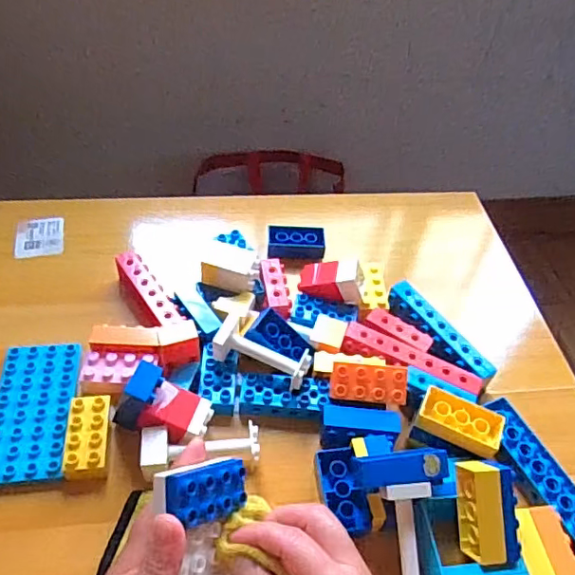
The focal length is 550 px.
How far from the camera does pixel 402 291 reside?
55.9 centimetres

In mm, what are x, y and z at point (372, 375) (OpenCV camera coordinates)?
(72, 74, 466)

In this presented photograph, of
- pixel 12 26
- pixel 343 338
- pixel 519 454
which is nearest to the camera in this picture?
pixel 519 454

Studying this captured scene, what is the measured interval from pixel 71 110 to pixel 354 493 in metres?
0.93

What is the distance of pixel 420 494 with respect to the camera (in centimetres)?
39.4

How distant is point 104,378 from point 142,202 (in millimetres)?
283

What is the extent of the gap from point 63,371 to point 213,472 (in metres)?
0.22

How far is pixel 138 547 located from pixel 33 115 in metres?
0.94

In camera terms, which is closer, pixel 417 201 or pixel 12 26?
pixel 417 201

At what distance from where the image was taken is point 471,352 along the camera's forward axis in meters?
0.52

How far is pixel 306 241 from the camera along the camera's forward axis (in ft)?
2.03

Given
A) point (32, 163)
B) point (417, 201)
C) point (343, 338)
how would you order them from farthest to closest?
point (32, 163)
point (417, 201)
point (343, 338)

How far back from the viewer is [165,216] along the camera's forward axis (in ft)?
2.17

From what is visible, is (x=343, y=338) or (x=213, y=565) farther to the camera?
(x=343, y=338)

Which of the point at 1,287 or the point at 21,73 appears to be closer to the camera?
the point at 1,287

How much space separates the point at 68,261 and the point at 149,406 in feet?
0.79

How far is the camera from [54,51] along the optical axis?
998 millimetres

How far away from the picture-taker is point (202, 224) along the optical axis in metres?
0.65

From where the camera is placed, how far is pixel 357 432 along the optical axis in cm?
45.5

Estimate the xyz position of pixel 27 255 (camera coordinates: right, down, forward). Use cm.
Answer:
(-28.0, -3.4, 59.5)

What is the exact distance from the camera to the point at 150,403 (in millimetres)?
431

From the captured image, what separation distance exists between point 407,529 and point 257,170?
84.8 cm

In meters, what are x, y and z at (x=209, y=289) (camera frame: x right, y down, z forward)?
(-0.080, 0.002, 0.564)
